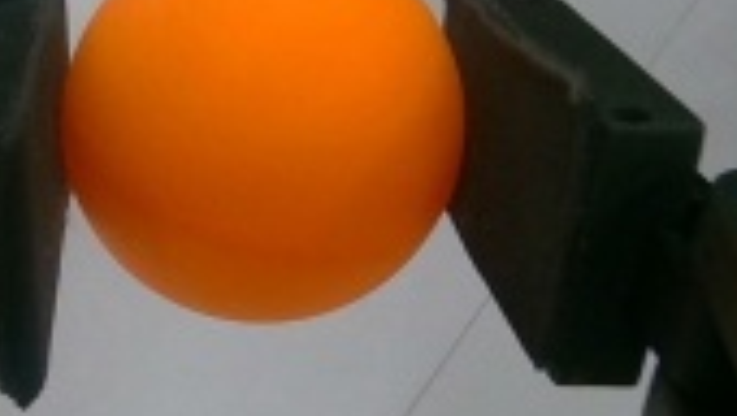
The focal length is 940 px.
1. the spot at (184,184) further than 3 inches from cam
Yes.
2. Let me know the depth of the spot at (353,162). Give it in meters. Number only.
0.099
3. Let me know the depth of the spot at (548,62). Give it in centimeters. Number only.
9.5
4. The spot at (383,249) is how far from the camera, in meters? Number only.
0.106
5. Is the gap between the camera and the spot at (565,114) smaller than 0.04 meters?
No.
